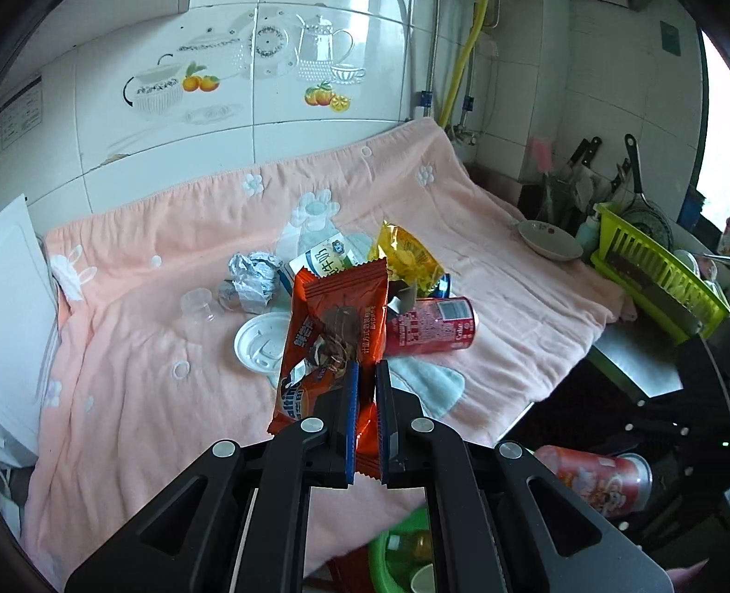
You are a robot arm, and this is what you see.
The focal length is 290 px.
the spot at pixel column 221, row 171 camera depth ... 42.2 centimeters
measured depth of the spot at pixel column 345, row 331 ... 13.2 centimeters
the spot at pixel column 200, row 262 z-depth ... 44.5 centimeters
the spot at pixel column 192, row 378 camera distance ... 27.3 centimeters
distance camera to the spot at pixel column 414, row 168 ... 56.7 centimeters
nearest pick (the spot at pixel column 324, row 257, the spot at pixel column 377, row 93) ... the spot at pixel column 324, row 257
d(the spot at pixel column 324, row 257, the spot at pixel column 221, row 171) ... 26.4 centimeters
